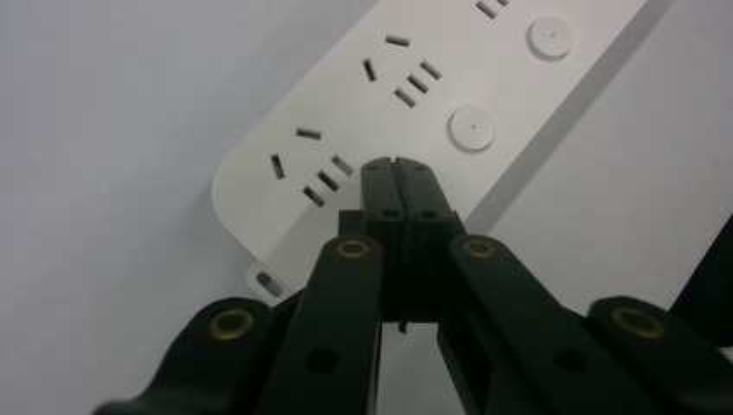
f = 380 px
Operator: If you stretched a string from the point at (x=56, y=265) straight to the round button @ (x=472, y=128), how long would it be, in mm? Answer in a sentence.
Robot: The direct distance between the point at (x=56, y=265) and the round button @ (x=472, y=128) works out to 155 millimetres.
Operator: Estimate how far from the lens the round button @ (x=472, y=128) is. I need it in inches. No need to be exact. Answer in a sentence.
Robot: The range from the camera to the round button @ (x=472, y=128) is 5 inches.
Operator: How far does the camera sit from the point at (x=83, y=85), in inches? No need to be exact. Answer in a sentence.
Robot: The point at (x=83, y=85) has a depth from the camera of 6 inches.
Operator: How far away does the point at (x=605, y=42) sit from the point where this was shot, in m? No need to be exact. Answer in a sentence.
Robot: Along the camera's viewing axis, the point at (x=605, y=42) is 0.13 metres out.
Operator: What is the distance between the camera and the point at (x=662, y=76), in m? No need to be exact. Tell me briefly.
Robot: The depth of the point at (x=662, y=76) is 0.16 metres.
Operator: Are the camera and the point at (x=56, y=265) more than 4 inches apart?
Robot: Yes
